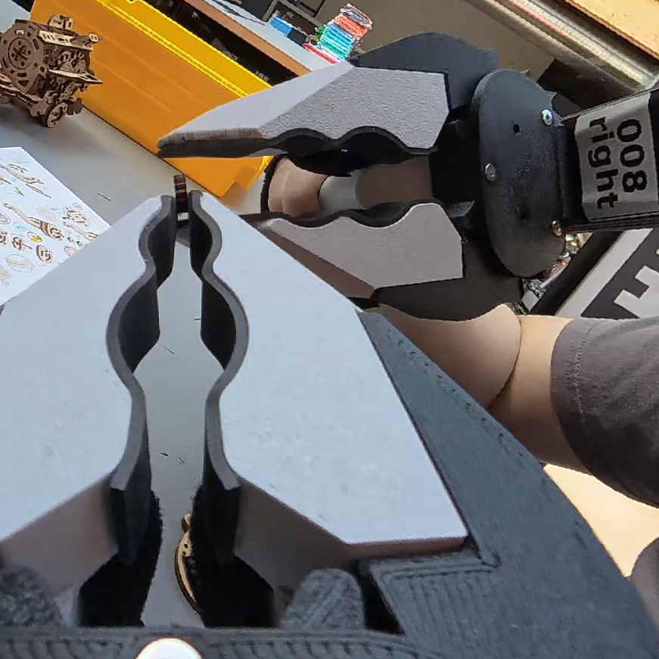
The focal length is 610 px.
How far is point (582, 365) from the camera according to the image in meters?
0.451

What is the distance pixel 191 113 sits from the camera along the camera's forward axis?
573 millimetres

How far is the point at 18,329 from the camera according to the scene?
0.085m

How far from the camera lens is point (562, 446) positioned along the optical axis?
0.466 m

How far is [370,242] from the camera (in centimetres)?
18.4

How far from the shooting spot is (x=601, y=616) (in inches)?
2.73

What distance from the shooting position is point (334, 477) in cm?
7.5

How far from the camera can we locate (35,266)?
31.4cm

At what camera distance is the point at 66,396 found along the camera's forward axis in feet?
0.253
